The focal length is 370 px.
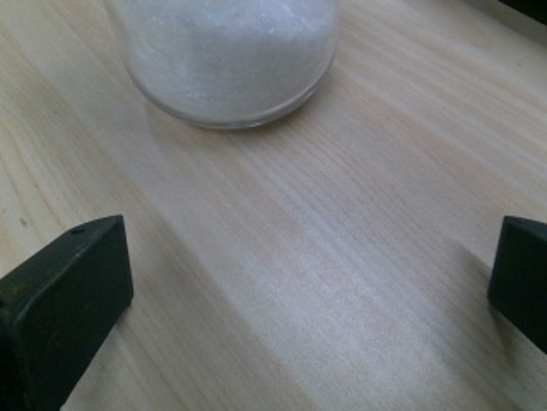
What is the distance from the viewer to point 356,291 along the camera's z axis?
134 mm

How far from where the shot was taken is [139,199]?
0.15 metres

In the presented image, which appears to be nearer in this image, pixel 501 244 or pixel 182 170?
pixel 501 244

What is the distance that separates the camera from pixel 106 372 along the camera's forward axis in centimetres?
12.2

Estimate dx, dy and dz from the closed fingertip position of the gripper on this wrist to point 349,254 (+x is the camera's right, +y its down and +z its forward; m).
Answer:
(0.019, 0.012, 0.029)

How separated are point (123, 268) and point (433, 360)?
10.2cm

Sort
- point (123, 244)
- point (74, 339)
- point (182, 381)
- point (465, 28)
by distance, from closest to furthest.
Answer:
point (74, 339), point (123, 244), point (182, 381), point (465, 28)

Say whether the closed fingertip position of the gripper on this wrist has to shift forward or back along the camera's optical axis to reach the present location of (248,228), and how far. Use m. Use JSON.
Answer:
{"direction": "forward", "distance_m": 0.034}

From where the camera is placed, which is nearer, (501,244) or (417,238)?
(501,244)

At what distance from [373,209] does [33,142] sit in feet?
0.50

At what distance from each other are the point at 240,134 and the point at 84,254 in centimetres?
10.2

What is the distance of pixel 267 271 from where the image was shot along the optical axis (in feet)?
0.45

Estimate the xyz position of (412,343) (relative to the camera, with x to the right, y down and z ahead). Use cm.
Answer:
(4.7, 4.7, 12.6)

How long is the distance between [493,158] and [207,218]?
0.12 meters

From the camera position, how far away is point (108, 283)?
8.7 centimetres

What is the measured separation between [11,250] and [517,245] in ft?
0.55

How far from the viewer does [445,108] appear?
0.569ft

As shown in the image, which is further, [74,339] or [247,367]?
[247,367]

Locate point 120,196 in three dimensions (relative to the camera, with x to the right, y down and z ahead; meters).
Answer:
(-0.063, -0.004, 0.153)

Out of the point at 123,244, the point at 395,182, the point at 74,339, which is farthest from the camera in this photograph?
the point at 395,182

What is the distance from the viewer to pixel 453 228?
0.477 feet

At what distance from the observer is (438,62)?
187mm

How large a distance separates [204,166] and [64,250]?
0.09m

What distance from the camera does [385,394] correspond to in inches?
4.67

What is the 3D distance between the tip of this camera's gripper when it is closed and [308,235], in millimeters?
33

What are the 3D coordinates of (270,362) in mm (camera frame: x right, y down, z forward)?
(-1, 52, 123)

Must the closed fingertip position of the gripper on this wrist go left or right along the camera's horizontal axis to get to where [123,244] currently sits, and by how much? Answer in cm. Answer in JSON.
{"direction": "left", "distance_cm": 4.8}
